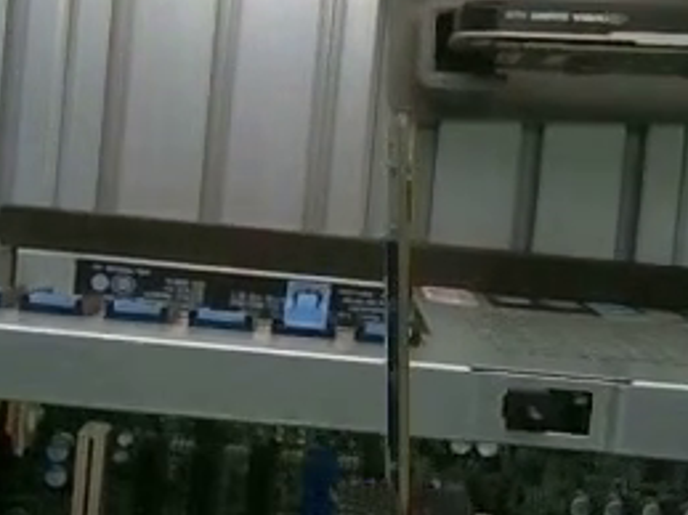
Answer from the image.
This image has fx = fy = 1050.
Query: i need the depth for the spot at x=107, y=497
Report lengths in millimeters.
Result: Looks like 388 millimeters.
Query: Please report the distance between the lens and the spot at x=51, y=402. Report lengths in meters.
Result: Approximately 0.234 meters.
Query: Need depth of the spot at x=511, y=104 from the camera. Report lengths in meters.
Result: 0.388 meters, roughly.
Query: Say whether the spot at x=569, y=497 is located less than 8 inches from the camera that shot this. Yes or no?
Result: no
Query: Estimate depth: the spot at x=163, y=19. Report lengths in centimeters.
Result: Maybe 39.0 centimeters.
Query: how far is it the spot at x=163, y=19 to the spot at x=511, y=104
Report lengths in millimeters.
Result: I'd say 134 millimeters.
